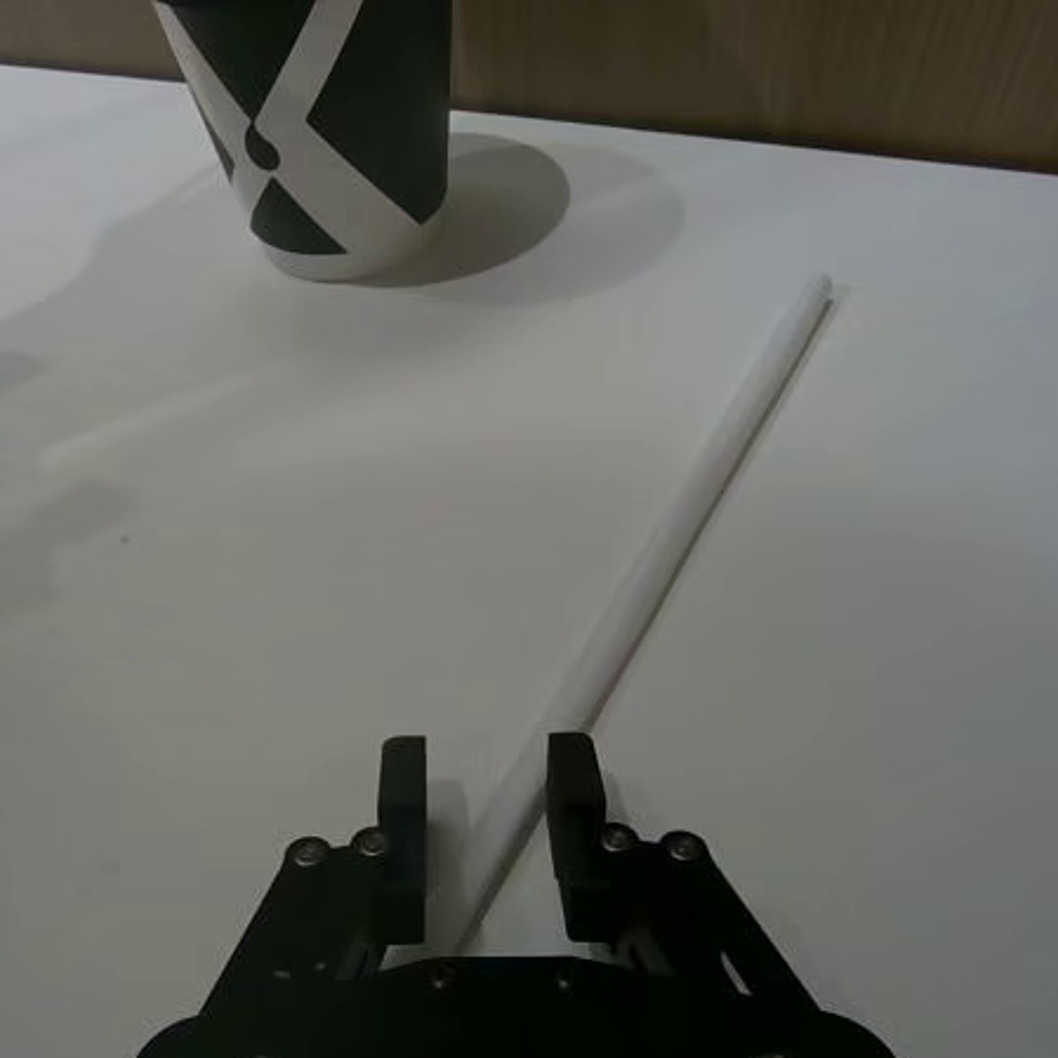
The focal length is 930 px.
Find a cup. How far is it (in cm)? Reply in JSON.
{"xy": [319, 95], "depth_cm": 23.9}
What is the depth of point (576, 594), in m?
0.212
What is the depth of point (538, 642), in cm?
20.5
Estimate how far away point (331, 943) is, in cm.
13.5
